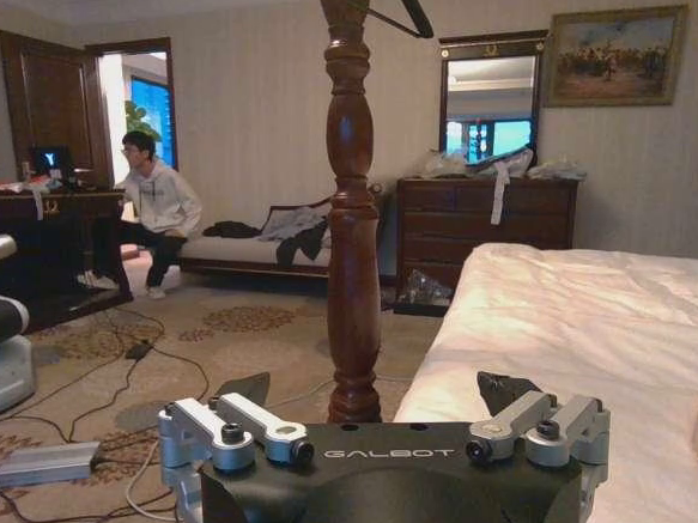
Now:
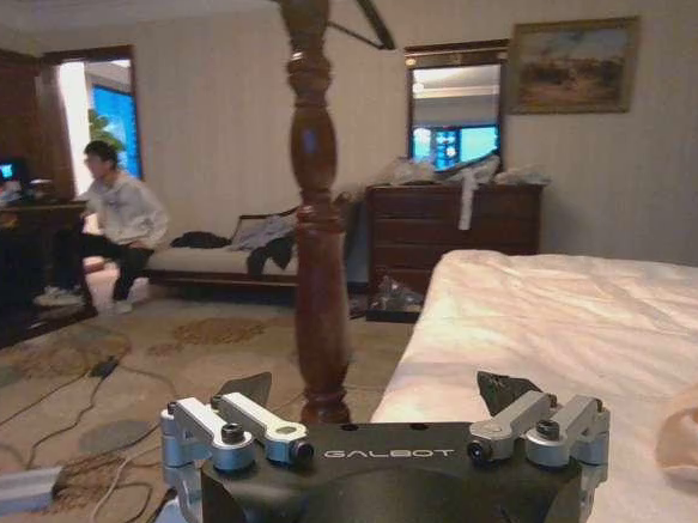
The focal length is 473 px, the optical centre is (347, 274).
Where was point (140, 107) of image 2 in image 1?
[176, 99]
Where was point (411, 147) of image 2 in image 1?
[443, 140]
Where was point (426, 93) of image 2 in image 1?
[460, 86]
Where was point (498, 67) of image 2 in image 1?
[535, 59]
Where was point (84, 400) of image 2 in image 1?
[120, 380]
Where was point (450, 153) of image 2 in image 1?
[483, 147]
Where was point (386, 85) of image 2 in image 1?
[419, 77]
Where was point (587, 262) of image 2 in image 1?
[623, 258]
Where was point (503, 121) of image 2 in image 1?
[538, 114]
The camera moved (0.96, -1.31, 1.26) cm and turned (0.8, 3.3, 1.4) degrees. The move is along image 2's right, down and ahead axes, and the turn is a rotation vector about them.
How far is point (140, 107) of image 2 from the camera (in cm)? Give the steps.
Same point in image 1: (176, 99)
Lens distortion: small
With the camera's turn undone = (176, 99) rotated by (-0.8, -3.3, -1.4) degrees = (141, 107)
Disparity in x = 141 − 140 = 1 px, too small to triangulate
Depth ≈ 416.6 cm
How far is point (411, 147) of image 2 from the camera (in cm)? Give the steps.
Same point in image 1: (443, 140)
Lens distortion: small
With the camera's turn undone = (443, 140) rotated by (-0.8, -3.3, -1.4) degrees = (411, 146)
Disparity in y = 146 − 147 = -1 px, too small to triangulate
Depth ≈ 364.8 cm
